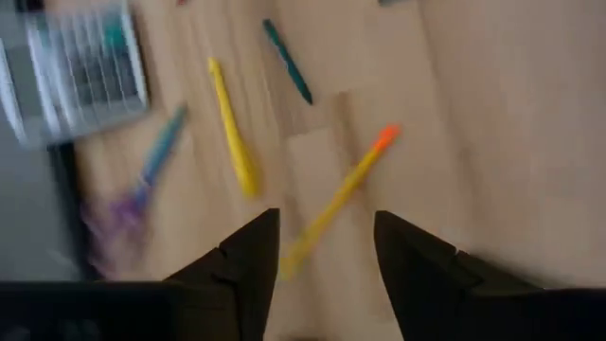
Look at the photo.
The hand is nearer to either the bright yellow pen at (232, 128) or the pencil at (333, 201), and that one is the pencil.
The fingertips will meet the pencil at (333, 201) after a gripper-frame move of 0.015 m right, 0.060 m down and 0.149 m forward.
